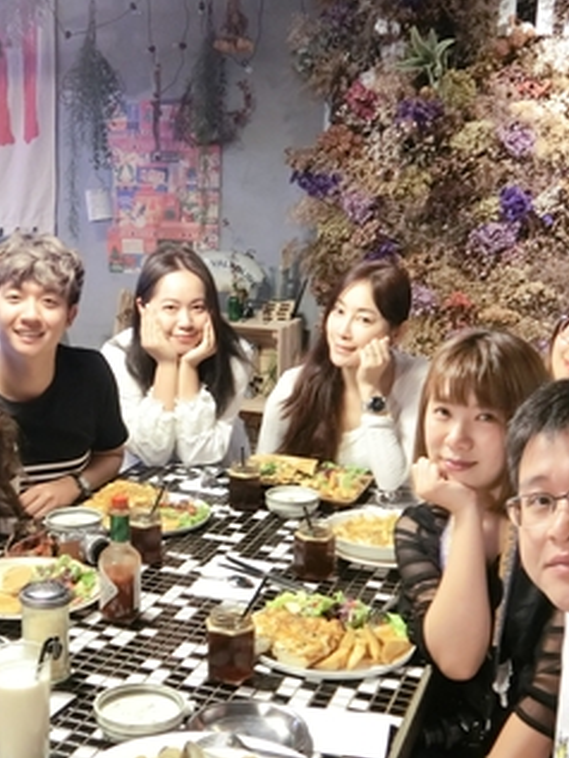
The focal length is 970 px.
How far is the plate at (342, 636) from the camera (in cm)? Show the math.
Edges: (253, 626), (409, 639)
True size ≈ 22.1 cm
Size in pixels = sqrt((409 - 253)^2 + (639 - 626)^2) = 157 px
Distance = focal length * true size / size in pixels = 970 * 22.1 / 157 = 136.5 cm
